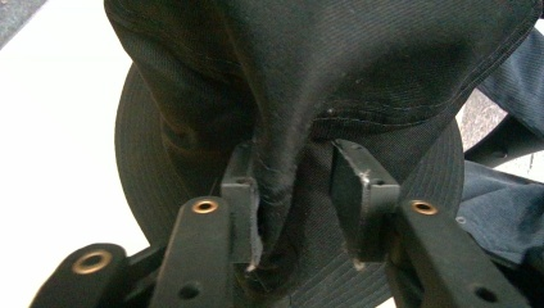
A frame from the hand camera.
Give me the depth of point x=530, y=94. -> roughly 0.377m
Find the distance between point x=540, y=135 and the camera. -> roughly 0.399m
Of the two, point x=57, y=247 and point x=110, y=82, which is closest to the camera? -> point x=57, y=247
